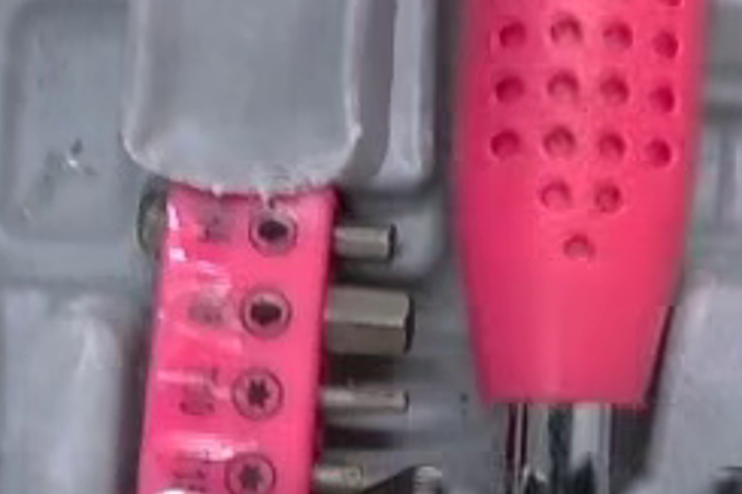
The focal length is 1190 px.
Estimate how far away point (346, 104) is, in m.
0.107
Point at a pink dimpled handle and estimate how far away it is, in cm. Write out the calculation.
Position in the image: (583, 71)
Endpoints: (468, 32), (704, 44)
Size in pixels = √((704 - 468)² + (44 - 32)²) = 236 px
Actual size ≈ 2.1 cm
Distance from the camera = focal length · actual size / size in pixels = 1190 · 2.1 / 236 = 10.6 cm
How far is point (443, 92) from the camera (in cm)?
11.3
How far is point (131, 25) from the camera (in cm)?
10.8
